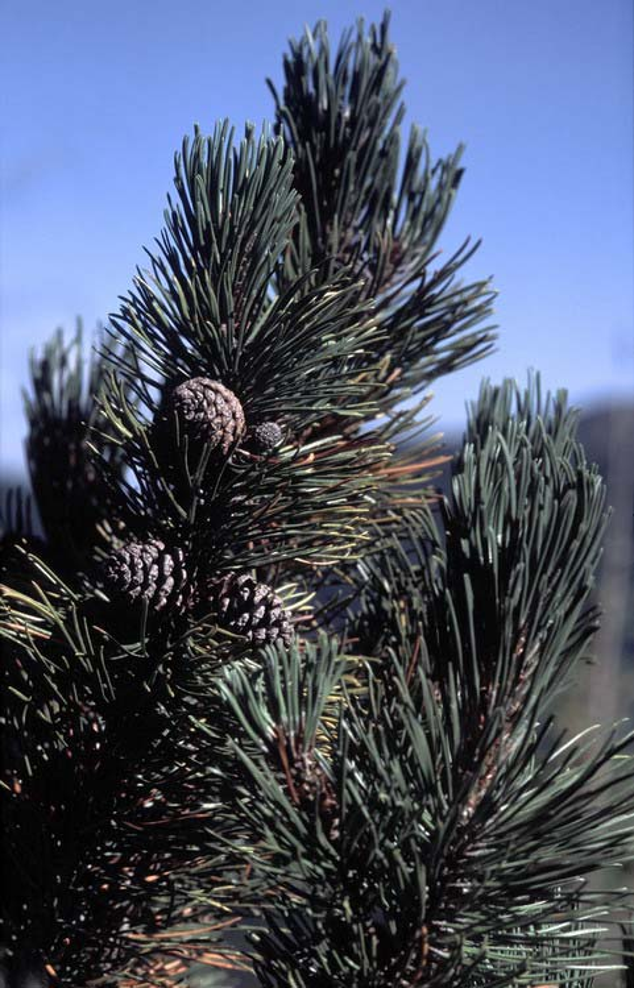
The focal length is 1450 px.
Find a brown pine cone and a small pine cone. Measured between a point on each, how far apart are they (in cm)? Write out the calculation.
Brown pine cone: at (249, 609), depth ≈ 57.9 cm
Small pine cone: at (148, 573), depth ≈ 57.4 cm
Offset in the image plane ≈ 4.3 cm
Depth offset = 57.9 - 57.4 = 0.5 cm
Total distance = √(offset in the image plane² + depth offset²) = √(4.3² + 0.5²) = 4.3 cm
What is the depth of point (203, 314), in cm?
59.0
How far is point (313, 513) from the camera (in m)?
0.610
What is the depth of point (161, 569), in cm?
57.8
